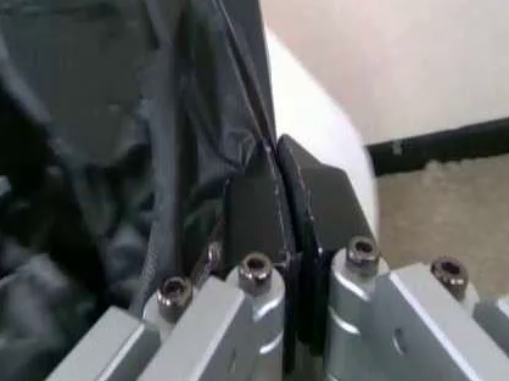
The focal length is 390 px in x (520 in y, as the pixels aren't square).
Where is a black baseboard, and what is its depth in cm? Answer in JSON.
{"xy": [491, 136], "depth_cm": 55.2}
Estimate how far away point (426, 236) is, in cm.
56.2
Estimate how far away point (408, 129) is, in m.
0.571
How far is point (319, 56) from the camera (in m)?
0.510
